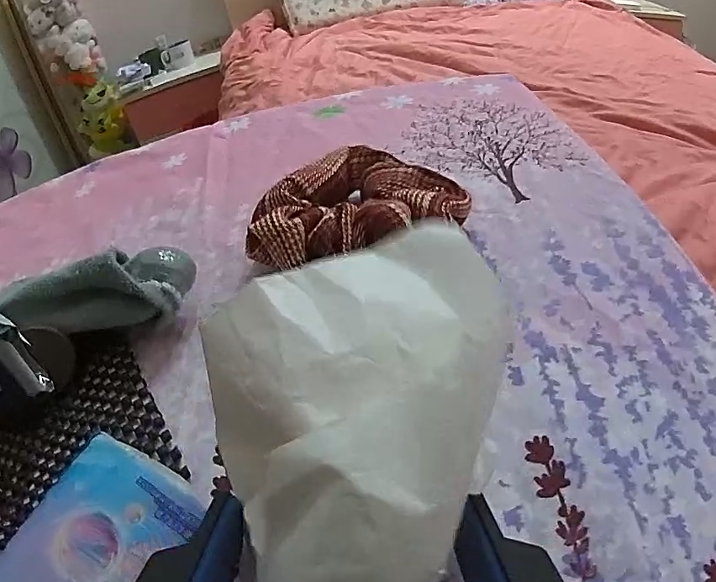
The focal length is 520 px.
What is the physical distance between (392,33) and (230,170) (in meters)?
1.44

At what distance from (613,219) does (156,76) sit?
1.94 metres

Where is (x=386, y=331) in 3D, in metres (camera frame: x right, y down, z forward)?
(0.006, 0.008, 0.099)

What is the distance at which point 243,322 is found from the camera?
101mm

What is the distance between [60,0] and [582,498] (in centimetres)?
216.9

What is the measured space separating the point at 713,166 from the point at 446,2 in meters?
1.31

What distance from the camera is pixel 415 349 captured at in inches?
3.87

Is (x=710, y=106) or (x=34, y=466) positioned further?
(x=710, y=106)

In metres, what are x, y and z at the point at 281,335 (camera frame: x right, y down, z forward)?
(-0.015, 0.008, 0.098)

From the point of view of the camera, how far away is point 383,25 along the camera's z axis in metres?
1.55

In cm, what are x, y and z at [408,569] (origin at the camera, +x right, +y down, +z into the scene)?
(0.9, 4.9, 8.2)

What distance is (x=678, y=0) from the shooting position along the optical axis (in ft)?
6.49

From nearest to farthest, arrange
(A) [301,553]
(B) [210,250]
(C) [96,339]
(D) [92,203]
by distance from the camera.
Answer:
(A) [301,553]
(C) [96,339]
(B) [210,250]
(D) [92,203]

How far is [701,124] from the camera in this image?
0.82 metres

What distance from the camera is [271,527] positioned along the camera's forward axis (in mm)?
87

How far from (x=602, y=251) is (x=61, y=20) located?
2.11 meters

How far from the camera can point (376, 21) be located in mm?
1587

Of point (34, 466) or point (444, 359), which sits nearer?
point (444, 359)

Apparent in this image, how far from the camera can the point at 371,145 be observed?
0.957 ft

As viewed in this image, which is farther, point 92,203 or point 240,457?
point 92,203

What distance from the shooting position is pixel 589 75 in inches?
41.53

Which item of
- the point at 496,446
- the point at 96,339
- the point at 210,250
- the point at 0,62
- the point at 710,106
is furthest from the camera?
the point at 0,62

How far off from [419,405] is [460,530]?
0.03 metres
